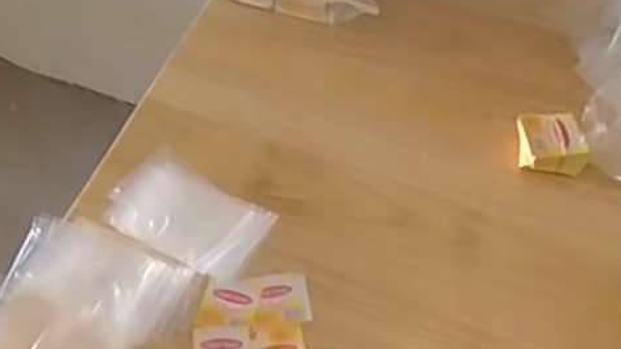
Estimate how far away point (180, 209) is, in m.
0.586
